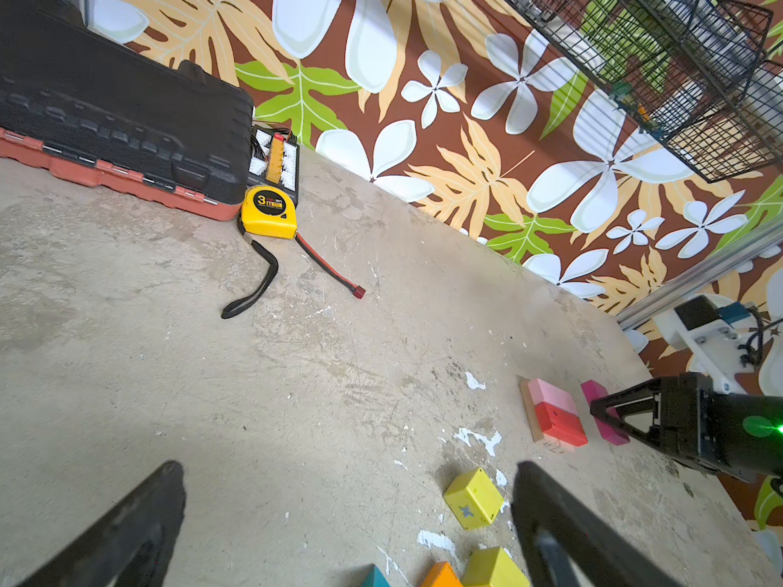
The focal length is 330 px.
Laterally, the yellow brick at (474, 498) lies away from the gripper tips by 0.102 m right.
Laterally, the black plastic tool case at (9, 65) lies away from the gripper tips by 0.251 m left.
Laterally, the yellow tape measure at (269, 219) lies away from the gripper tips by 0.078 m left.
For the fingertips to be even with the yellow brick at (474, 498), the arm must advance 0.105 m.
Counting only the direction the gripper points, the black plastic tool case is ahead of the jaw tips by 0.236 m.
